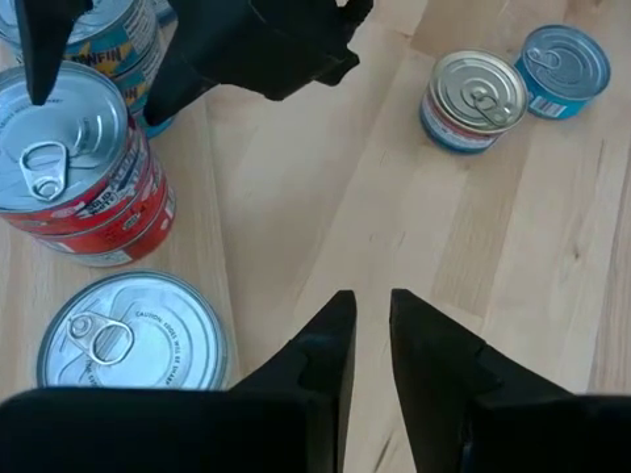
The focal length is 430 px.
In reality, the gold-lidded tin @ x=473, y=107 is 8 cm wide.
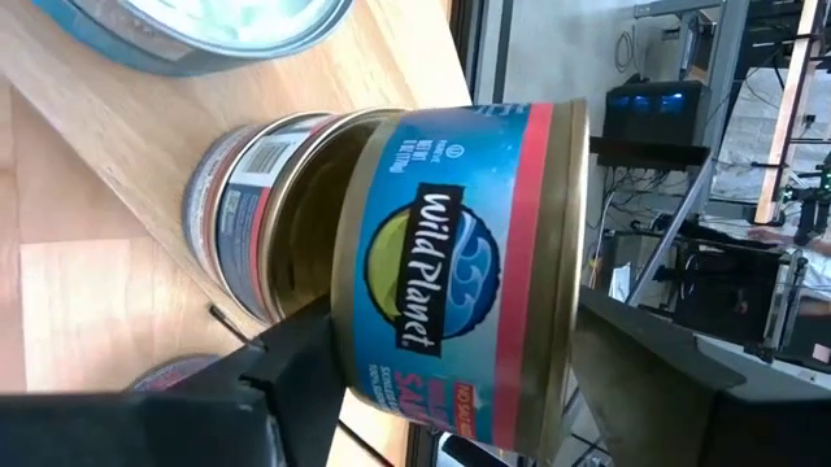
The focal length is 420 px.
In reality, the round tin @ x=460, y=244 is 5 cm wide.
